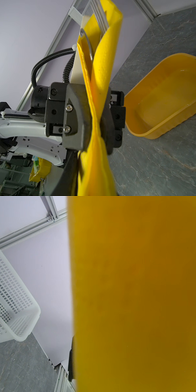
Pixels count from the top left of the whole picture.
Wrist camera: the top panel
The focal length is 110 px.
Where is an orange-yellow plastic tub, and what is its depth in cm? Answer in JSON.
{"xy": [171, 95], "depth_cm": 34.5}
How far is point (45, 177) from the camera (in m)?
0.81
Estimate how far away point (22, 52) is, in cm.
57.1
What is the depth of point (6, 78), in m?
0.60
